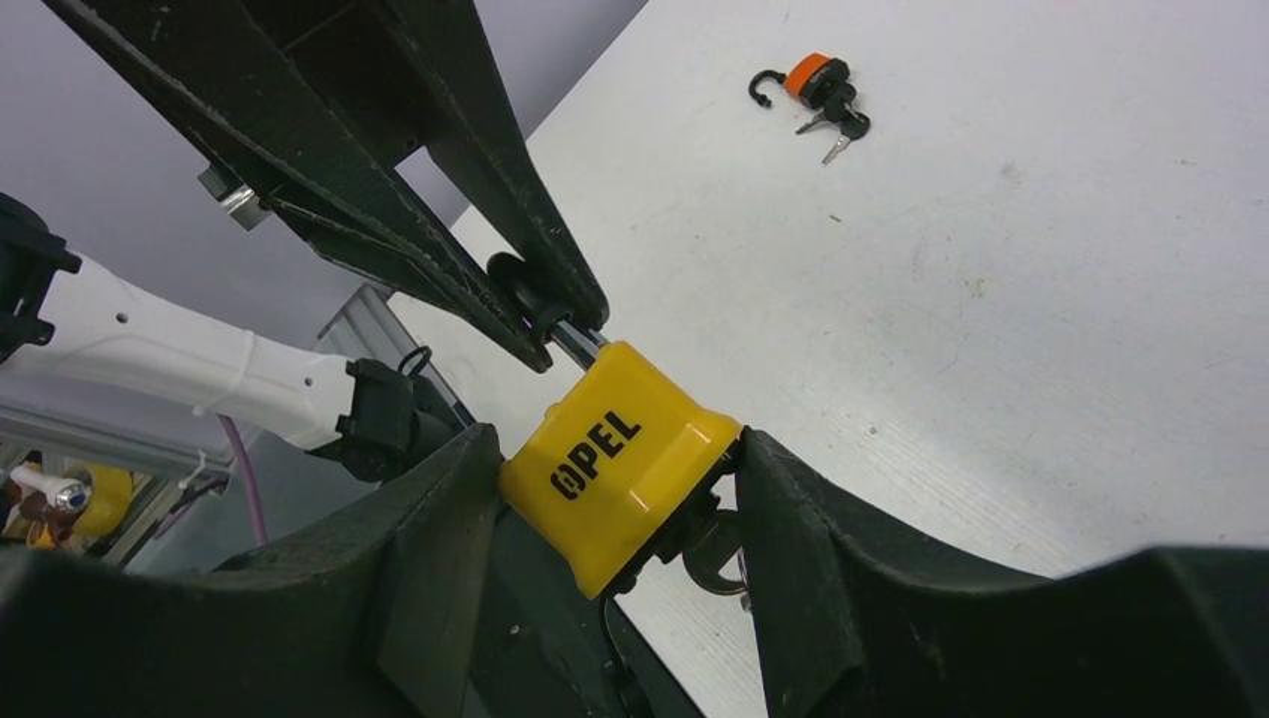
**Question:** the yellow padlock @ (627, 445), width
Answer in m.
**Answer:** approx. 0.042 meters

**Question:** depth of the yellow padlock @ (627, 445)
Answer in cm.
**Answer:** approx. 13.6 centimeters

